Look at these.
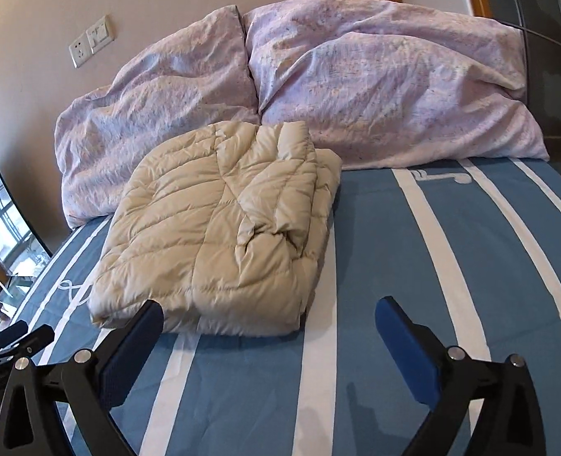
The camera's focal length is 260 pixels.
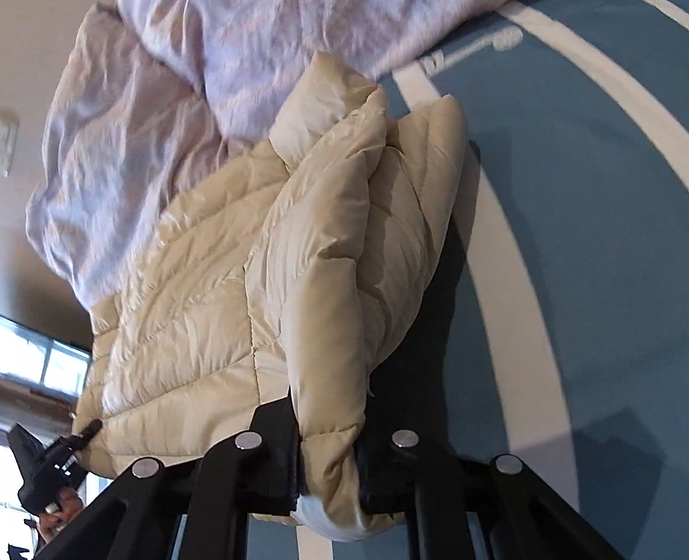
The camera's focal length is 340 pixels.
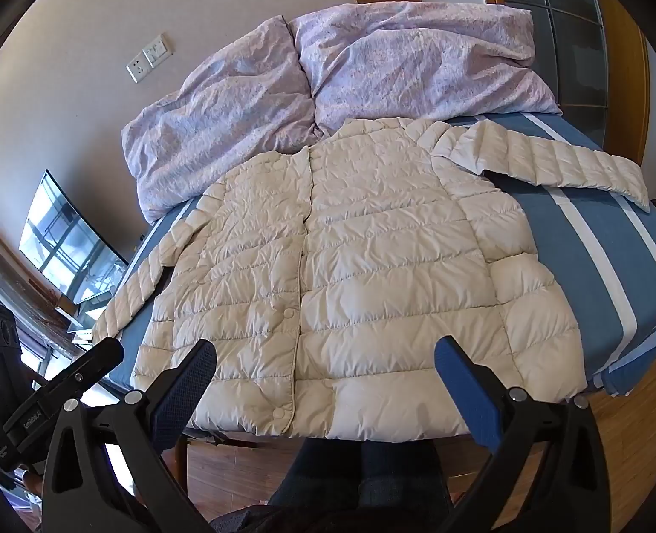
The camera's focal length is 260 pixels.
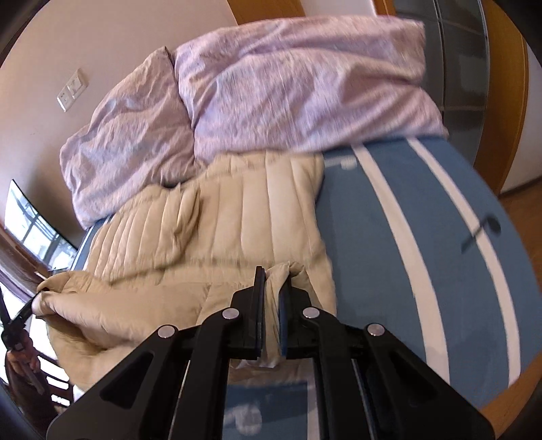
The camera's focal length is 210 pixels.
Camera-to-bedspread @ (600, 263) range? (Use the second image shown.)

I'd estimate 10.9 centimetres.

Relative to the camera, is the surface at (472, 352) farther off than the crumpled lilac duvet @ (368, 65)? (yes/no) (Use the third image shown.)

No

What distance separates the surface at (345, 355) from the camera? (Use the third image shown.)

21.4 centimetres from the camera.

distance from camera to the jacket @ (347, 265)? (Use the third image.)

The depth is 26.1 centimetres.

